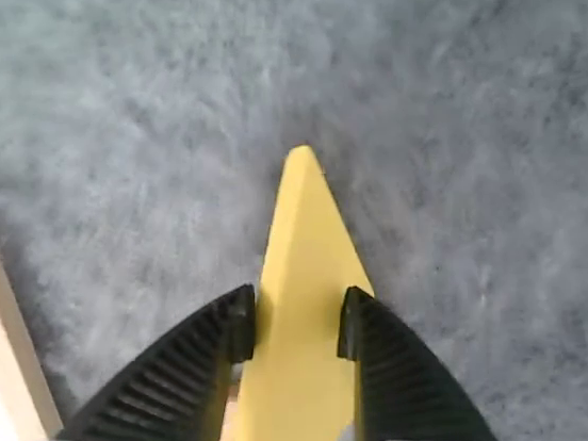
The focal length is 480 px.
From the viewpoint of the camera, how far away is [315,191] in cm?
11.8

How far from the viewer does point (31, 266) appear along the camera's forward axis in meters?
0.14

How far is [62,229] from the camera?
0.14m

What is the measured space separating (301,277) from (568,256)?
0.07 m

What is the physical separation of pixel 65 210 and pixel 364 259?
8.4 cm

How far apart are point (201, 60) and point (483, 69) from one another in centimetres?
6.9

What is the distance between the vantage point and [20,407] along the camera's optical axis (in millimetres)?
140

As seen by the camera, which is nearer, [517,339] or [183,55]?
[183,55]

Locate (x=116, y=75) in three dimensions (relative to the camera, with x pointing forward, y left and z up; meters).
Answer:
(0.121, 0.044, 0.036)

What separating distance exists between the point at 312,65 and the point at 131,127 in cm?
4.9

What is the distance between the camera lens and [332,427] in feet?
0.47

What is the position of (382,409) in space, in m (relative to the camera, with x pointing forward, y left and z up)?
(0.087, -0.016, -0.034)

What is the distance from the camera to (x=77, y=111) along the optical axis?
124 mm

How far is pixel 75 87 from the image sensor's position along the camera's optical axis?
123 millimetres

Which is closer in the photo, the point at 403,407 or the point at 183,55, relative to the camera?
the point at 403,407

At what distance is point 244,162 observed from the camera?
0.416 feet

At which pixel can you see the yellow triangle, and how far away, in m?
[306, 225], 0.118 m

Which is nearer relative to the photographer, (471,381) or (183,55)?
(183,55)
